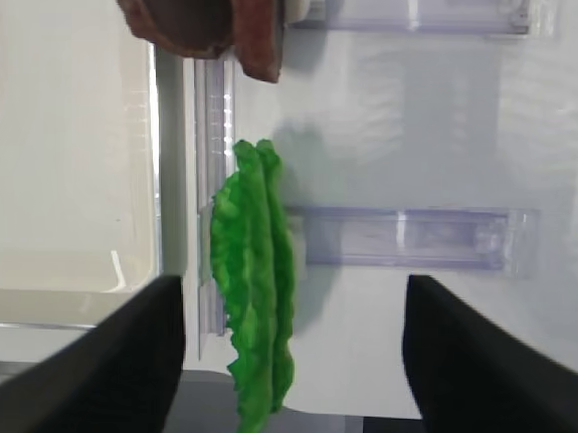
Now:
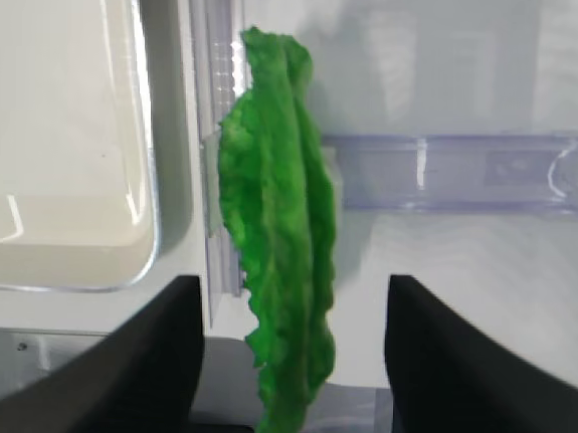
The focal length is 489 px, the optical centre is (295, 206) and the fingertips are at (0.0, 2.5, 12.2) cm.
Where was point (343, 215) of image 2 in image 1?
[306, 269]
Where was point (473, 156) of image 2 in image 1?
[408, 225]
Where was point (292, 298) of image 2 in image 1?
[261, 326]
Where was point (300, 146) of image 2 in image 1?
[270, 226]
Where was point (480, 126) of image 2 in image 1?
[413, 202]
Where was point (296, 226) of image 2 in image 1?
[265, 279]
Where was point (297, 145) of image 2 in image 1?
[268, 226]
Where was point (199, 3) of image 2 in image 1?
[201, 109]
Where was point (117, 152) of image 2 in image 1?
[129, 217]
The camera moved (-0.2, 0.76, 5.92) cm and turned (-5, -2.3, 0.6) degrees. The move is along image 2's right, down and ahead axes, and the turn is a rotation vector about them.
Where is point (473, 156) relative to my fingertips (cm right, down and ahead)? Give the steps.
In image 1: (408, 225)
Lens distortion: small
Without the rotation = (408, 225) rotated by (5, 2.3, -0.6) degrees = (429, 181)
Disparity in x = 429 - 473 = -44 px
Pixels from centre = 429 - 295 = 134 px
Depth = (focal length * move right - pixels from centre * move ahead) / disparity = (489 * (-0.2) - 134 * 5.92) / (-44) = (-97.8 - 793.28) / (-44) = -891.08 / (-44) = 20.3 cm
Right of the camera = (x - centre x) * depth / focal length = (473 - 295) * 20.3 / 489 = 7.4 cm
Down from the camera = (y - centre y) * depth / focal length = (156 - 206) * 20.3 / 489 = -2.1 cm
Offset = (right, down, depth) - fingertips = (7.4, -2.1, 20.3) - (0.0, 2.5, 12.2) = (7.4, -4.6, 8.1) cm
Between the fingers? no
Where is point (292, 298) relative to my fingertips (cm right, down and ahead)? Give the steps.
In image 1: (261, 326)
Lens distortion: small, but the point shifts too little to triangulate reliably
Estimated depth ~ 12.8 cm
Right of the camera = (x - centre x) * depth / focal length = (292 - 295) * 12.8 / 489 = -0.1 cm
Down from the camera = (y - centre y) * depth / focal length = (298 - 206) * 12.8 / 489 = 2.4 cm
Offset = (right, down, depth) - fingertips = (-0.1, 2.4, 12.8) - (0.0, 2.5, 12.2) = (-0.1, -0.1, 0.6) cm
Between the fingers? maybe
